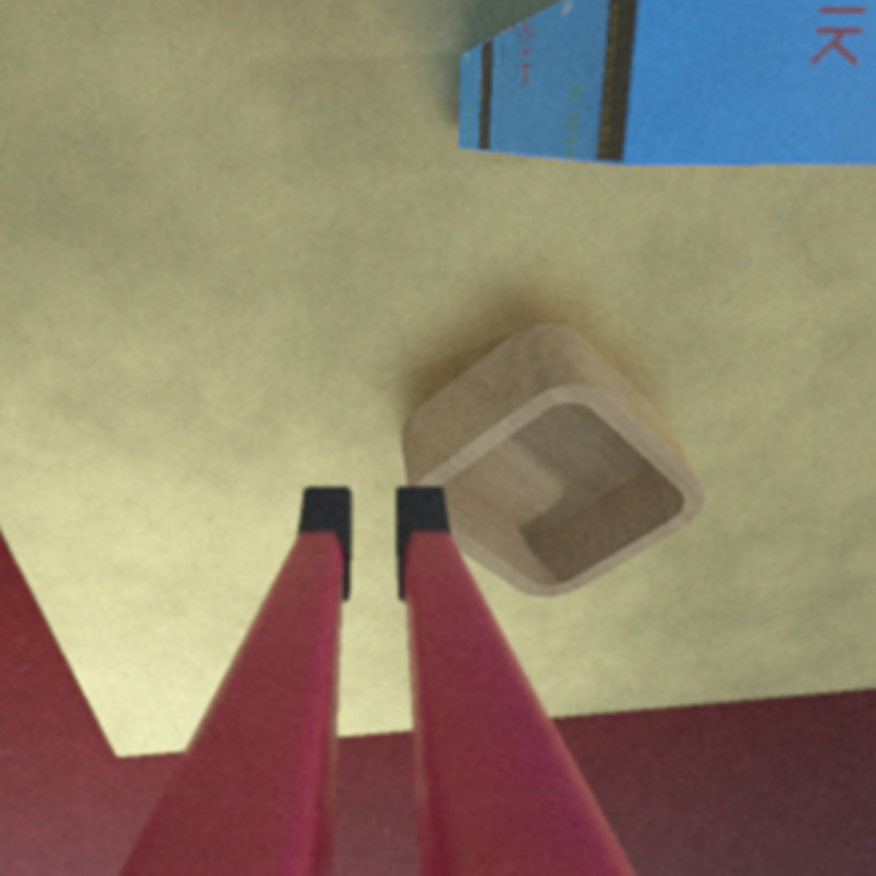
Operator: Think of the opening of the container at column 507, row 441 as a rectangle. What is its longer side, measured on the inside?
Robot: 8.5 centimetres.
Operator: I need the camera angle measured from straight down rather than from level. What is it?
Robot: 43 deg.
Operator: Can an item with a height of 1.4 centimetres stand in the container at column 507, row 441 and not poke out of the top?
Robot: Yes.
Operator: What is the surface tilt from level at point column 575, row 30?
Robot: 90 deg.
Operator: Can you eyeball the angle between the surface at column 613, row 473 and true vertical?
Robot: 89 deg.
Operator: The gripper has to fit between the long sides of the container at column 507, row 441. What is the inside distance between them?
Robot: 7.3 centimetres.
